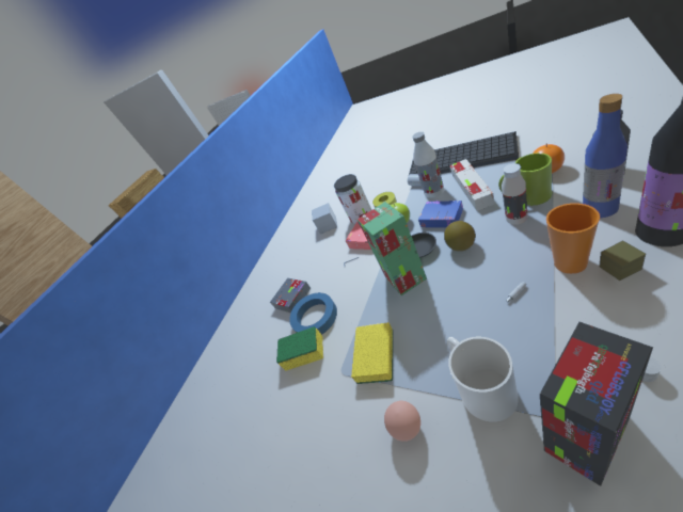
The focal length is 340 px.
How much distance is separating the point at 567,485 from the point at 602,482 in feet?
0.125

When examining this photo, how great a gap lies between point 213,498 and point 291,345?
0.291 meters

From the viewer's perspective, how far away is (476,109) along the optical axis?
118.6cm

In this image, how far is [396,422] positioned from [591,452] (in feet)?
0.778

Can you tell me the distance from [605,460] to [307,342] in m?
0.491

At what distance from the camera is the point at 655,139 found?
0.500 m

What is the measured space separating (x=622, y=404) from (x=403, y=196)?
75.4 cm

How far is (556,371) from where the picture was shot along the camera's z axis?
352 millimetres

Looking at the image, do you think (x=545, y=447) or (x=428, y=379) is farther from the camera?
(x=428, y=379)

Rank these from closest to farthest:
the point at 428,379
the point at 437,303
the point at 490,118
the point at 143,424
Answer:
the point at 428,379 < the point at 437,303 < the point at 143,424 < the point at 490,118

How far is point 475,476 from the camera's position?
0.465 metres

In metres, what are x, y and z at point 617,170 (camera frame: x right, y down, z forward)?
(0.489, -0.152, 0.600)

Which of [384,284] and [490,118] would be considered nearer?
[384,284]

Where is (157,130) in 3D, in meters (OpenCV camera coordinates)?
(-1.083, -0.738, 1.992)

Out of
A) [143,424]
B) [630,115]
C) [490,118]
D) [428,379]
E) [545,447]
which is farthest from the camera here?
[490,118]

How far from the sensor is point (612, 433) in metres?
0.304

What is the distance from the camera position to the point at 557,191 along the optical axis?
2.517 feet

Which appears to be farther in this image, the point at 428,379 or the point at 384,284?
the point at 384,284

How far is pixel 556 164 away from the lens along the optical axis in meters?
0.775

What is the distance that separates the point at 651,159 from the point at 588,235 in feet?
0.459

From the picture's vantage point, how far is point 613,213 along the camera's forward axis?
26.13 inches

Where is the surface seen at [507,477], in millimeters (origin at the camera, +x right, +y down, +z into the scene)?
(221, 295, 451)

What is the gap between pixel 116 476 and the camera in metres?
0.679
